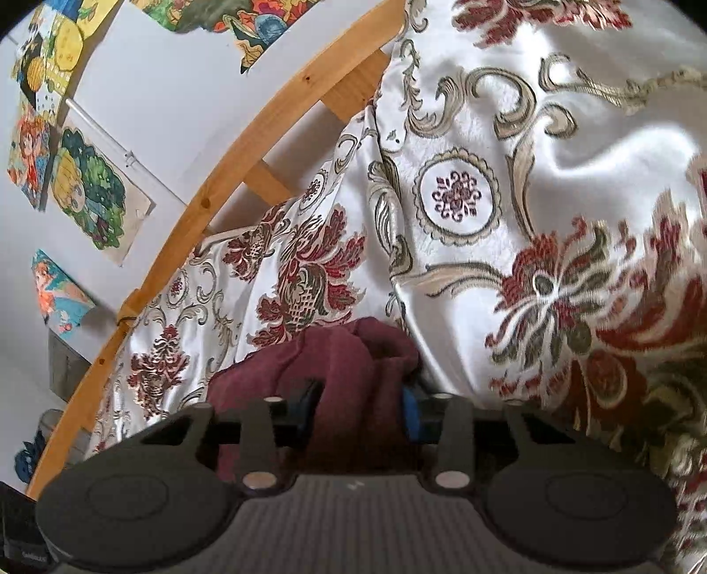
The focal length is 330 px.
What's the depth to the surface at (x=503, y=181) (m)? No need to be exact. Format: JSON
Answer: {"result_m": 0.16}
distance the surface at (x=465, y=35) and the surface at (x=108, y=196)
[m] No need to be exact. Format: JSON
Answer: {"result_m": 0.78}
From the camera, how far is the surface at (x=465, y=35) (m)? No need to be exact. Format: JSON
Answer: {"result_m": 0.18}
Please tell me whether the surface at (x=315, y=247) or the surface at (x=232, y=220) is farther from the camera. Format: JSON
Answer: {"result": "surface at (x=232, y=220)"}
Depth reading at the surface at (x=108, y=196) (m)? No need to be exact. Format: JSON
Answer: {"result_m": 0.58}
Which is closer to where the photo was taken from, the surface at (x=536, y=242) or the surface at (x=245, y=112)? Format: JSON
Answer: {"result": "surface at (x=536, y=242)"}
